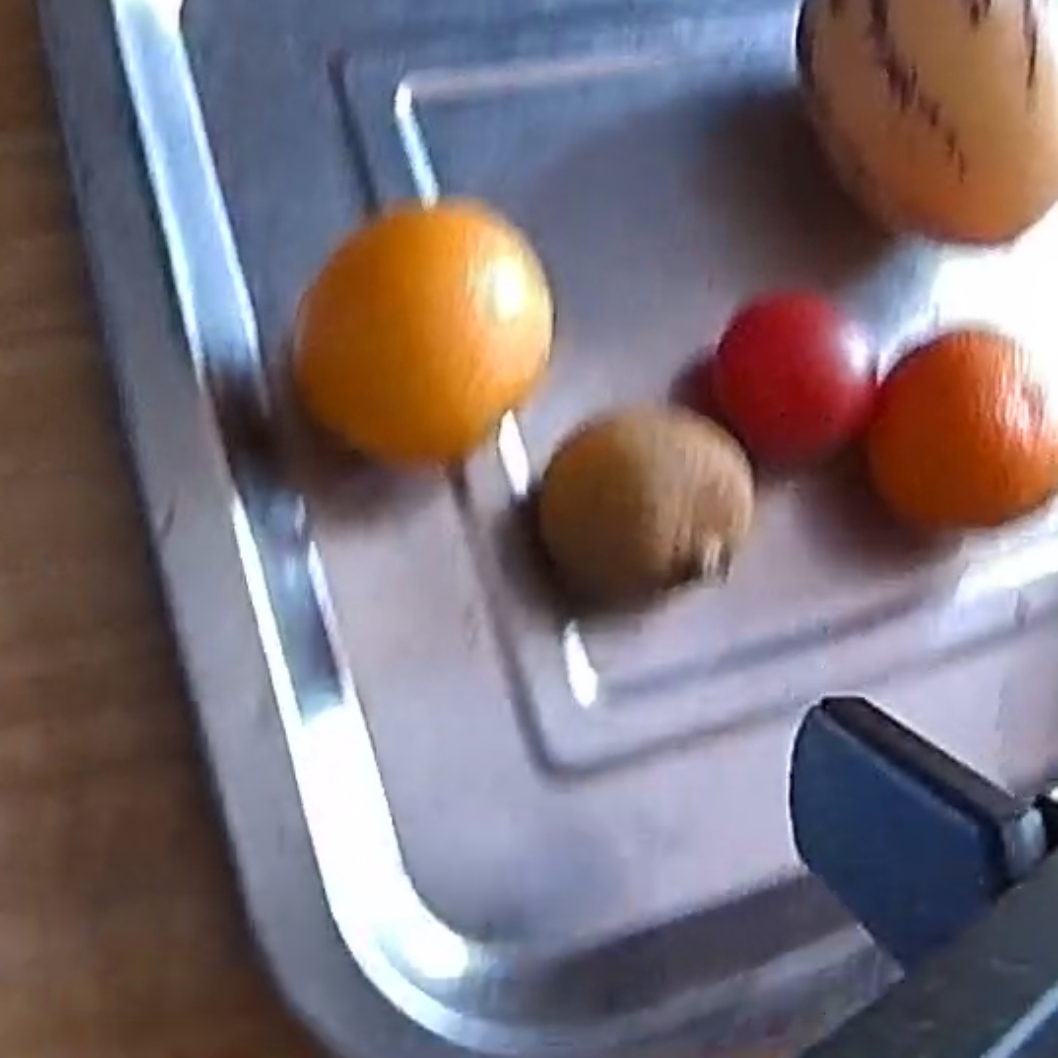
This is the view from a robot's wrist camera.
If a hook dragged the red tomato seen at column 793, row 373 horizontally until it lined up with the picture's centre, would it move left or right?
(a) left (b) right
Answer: a
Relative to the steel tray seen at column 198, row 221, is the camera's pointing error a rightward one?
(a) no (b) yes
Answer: b
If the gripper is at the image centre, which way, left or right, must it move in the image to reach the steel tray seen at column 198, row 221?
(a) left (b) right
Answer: a
